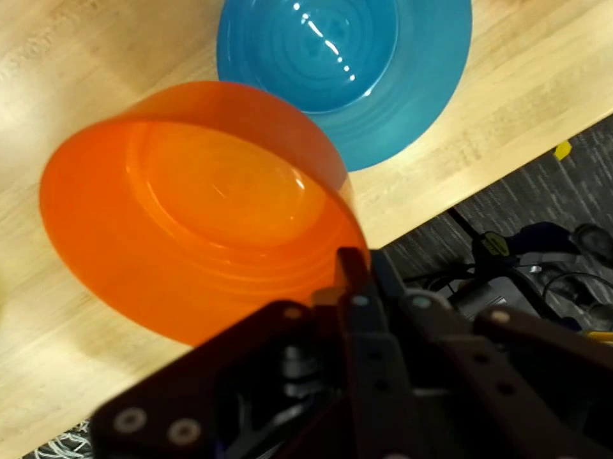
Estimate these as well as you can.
Between the spot at <180, 418> and the spot at <329, 106>, the one that comes first in depth is the spot at <180, 418>.
The distance from the camera to the spot at <30, 217> is 27.2 cm.
Between the spot at <32, 96> and the spot at <320, 219>, the object deeper in the scene is the spot at <32, 96>.
From the spot at <416, 42> to the spot at <30, 217> it is 24.5 cm.
Between the spot at <198, 320> and the spot at <329, 106>, the distance is 14.8 cm.
The distance of the spot at <320, 219> from the spot at <180, 418> is about 12.6 cm.
